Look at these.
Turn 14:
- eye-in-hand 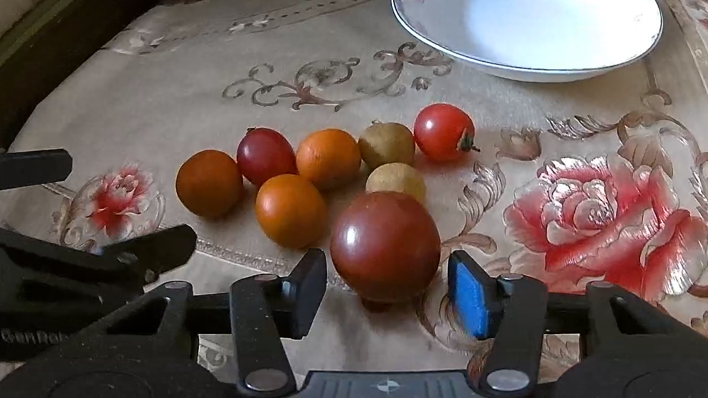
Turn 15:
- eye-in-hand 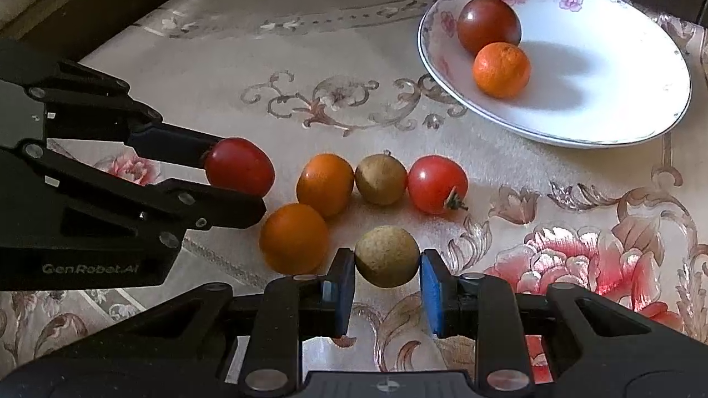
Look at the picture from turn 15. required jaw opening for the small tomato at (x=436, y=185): 3.0 cm.
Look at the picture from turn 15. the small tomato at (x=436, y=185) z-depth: 19.5 cm.
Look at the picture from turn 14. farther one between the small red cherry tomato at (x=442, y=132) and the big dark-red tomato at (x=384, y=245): The small red cherry tomato.
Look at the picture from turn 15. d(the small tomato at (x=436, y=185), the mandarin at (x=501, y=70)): 8.5 cm.
